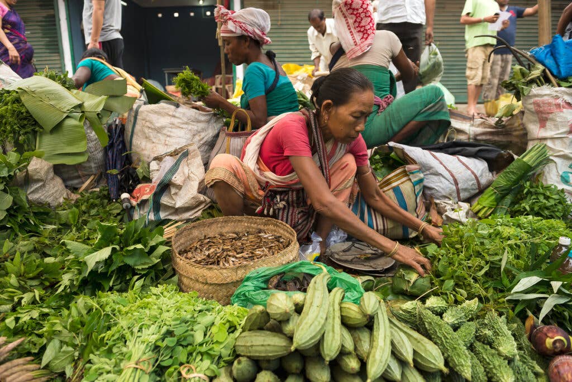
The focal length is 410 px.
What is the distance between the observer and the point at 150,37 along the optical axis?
12.5 meters

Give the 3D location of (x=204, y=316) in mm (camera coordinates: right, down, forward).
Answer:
(-341, 522, 1720)

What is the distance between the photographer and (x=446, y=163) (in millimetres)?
3447

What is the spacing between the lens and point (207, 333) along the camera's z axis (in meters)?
1.64

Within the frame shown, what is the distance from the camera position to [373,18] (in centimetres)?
378

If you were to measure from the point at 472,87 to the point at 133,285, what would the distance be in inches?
227

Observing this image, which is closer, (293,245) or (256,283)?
(256,283)

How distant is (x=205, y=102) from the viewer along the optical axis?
3801 mm

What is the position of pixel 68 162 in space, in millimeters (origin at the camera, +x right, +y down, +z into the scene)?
(-1668, -216, 3164)

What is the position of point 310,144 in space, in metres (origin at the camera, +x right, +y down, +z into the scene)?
(0.16, -0.30, 2.69)

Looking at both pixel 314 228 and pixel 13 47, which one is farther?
pixel 13 47

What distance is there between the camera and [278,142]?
8.94 feet

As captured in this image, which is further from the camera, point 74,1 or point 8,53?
point 74,1

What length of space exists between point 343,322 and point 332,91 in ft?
4.55

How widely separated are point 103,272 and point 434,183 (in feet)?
8.44

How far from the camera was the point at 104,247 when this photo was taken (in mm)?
2221

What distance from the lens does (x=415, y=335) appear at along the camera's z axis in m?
1.54

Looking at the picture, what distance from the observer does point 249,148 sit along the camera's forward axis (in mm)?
2938

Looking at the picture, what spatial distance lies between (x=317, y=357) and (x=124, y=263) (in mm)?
1246

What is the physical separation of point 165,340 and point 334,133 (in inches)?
60.0

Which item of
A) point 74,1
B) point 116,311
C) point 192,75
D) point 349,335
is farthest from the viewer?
point 74,1

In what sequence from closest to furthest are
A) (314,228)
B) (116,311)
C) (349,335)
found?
1. (349,335)
2. (116,311)
3. (314,228)

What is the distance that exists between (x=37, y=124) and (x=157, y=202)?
1116mm
